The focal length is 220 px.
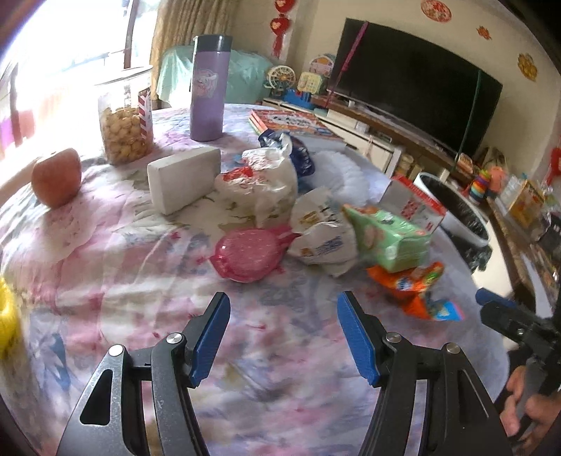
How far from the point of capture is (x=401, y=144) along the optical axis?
3.651ft

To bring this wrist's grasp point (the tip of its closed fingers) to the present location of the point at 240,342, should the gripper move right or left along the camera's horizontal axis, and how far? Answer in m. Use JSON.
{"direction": "left", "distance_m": 0.033}

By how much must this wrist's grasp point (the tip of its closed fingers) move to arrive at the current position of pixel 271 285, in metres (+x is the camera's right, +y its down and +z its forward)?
(-0.010, 0.005, 0.062)

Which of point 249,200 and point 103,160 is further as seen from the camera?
point 103,160

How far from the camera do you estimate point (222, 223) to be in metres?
0.229

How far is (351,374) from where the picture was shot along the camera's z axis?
155 mm

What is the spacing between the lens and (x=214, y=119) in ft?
1.066

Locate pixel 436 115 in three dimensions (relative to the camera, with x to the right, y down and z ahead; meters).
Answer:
(1.013, -0.832, 1.012)

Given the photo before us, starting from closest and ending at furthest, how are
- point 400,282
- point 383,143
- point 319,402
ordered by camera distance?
point 319,402 < point 400,282 < point 383,143

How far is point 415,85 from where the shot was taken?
97.9 cm

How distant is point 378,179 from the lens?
389mm

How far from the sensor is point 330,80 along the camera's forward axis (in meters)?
1.280

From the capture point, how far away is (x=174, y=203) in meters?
0.211

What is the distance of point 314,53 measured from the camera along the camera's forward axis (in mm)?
1333

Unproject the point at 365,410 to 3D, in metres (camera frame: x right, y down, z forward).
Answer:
(0.067, 0.141, 0.131)

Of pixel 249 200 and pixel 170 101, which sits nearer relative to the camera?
pixel 249 200

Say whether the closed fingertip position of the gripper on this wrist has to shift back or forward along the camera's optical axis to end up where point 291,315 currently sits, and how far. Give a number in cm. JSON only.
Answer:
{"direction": "forward", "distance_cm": 4.7}

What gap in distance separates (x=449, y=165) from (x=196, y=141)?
4.341ft

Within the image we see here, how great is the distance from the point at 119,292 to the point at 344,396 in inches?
8.46

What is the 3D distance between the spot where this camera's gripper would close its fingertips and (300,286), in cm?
6.9

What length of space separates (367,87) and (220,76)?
142.5 centimetres

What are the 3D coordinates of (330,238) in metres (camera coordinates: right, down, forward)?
(0.039, -0.002, 0.182)

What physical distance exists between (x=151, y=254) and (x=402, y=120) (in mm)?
1611

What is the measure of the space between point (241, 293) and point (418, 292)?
0.158 meters

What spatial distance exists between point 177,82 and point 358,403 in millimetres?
2025

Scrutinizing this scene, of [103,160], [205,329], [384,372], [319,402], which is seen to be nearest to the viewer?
[384,372]

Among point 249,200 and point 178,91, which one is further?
point 178,91
